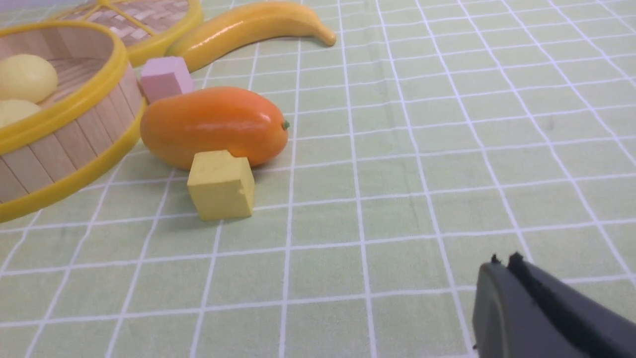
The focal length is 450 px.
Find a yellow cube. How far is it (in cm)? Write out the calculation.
Position in the image: (221, 177)
Edges: (218, 151), (224, 218)
Size in the image = √((224 − 218)² + (218 − 151)²) = 67 px
Actual size ≈ 4.5 cm
Depth = focal length × actual size ÷ size in the image = 450 × 4.5 ÷ 67 = 30.2 cm
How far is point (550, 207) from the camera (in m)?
0.278
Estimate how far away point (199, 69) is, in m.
0.474
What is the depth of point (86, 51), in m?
0.452
